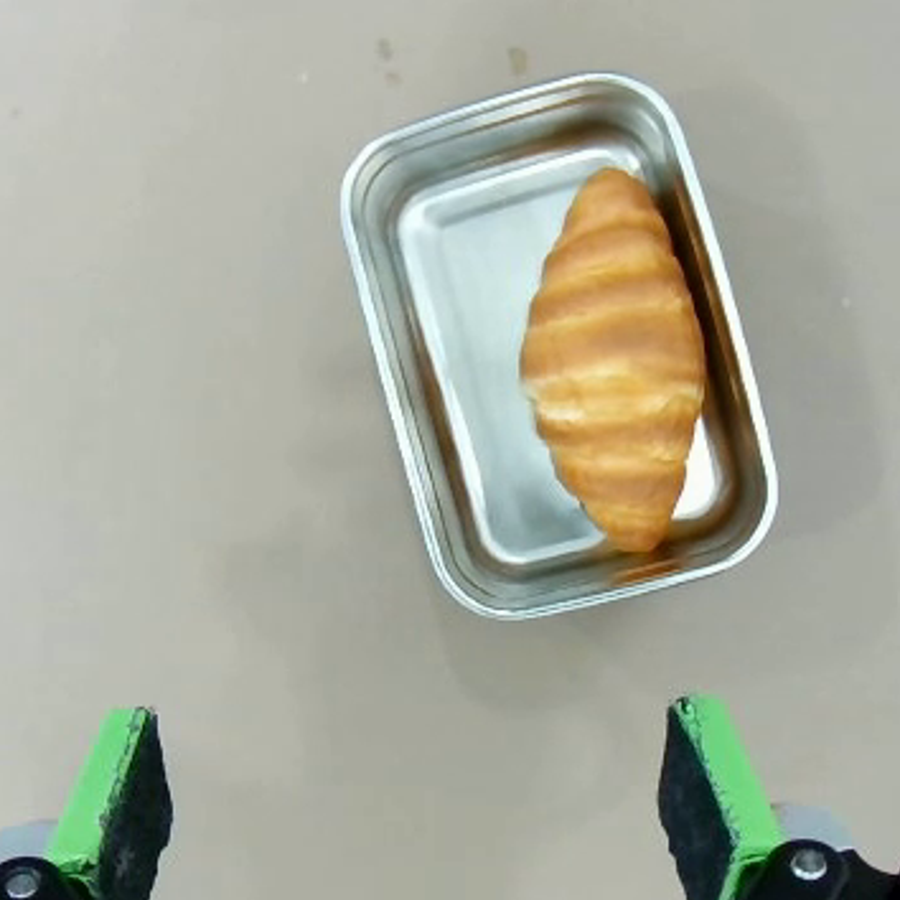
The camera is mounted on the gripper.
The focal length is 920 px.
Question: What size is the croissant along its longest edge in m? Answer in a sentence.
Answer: Lengthwise, the croissant comes in at around 0.146m.

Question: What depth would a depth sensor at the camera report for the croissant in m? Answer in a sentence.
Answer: The z-distance from the camera to the croissant is 0.322m.

